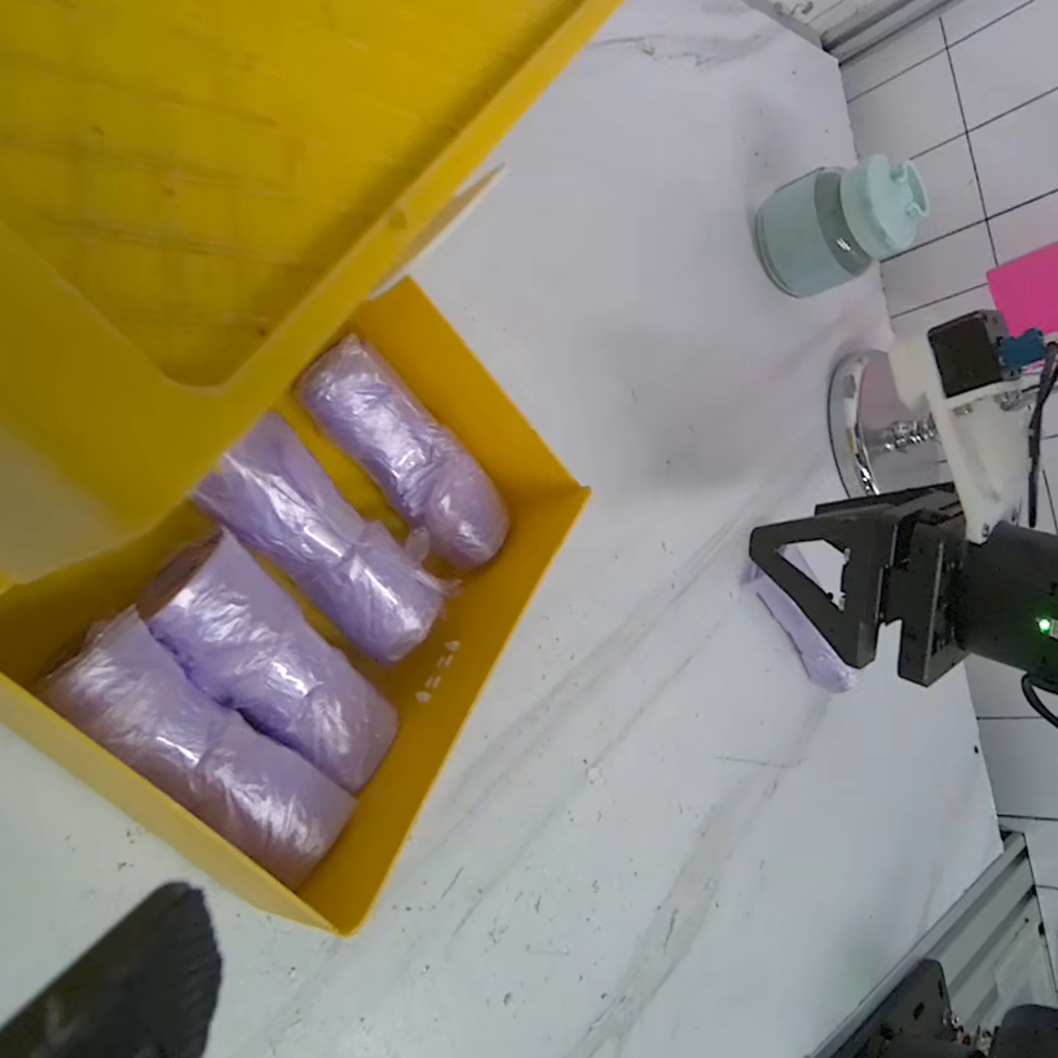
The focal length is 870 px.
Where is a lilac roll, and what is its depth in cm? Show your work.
Position in the image: (122, 691)
Endpoints: (83, 650), (324, 856)
Span in the image = √((324 − 83)² + (856 − 650)²) = 317 px
True span ≈ 10.2 cm
Distance from the camera = focal length × true span ÷ span in the image = 870 × 10.2 ÷ 317 = 28.0 cm
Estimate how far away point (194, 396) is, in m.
0.12
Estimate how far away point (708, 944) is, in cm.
47.0
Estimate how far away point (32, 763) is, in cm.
27.6
